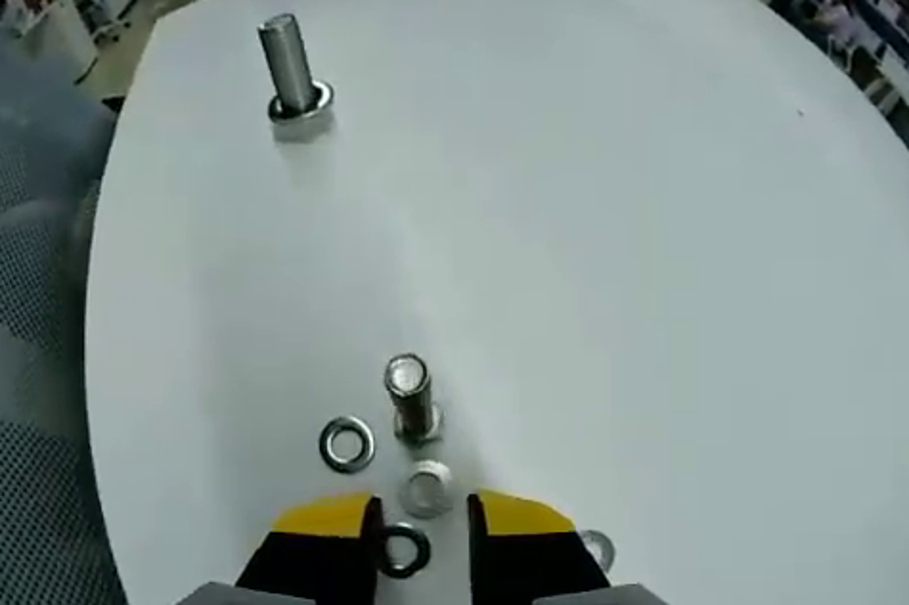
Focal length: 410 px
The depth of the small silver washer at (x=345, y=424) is 14.1 cm.
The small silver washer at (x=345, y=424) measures 2.0 cm across.
